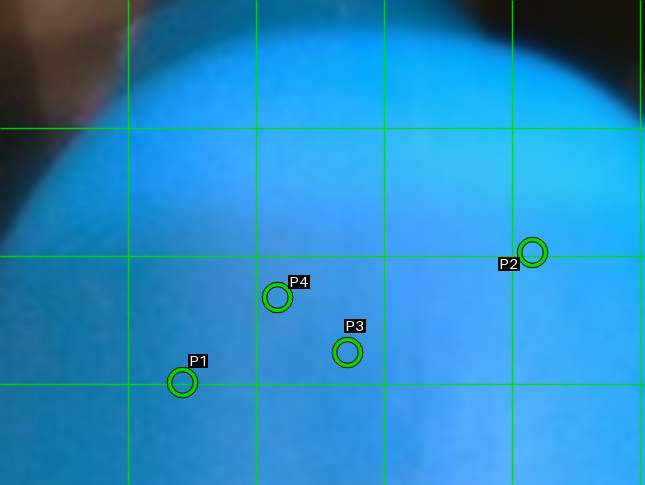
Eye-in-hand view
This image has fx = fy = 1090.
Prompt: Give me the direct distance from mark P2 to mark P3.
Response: 0.013 meters

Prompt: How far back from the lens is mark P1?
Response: 0.063 meters

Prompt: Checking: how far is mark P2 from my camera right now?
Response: 0.066 meters

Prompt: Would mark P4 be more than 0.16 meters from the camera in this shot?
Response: Nope

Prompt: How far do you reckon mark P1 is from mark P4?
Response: 0.008 meters

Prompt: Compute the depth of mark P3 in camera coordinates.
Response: 0.063 meters

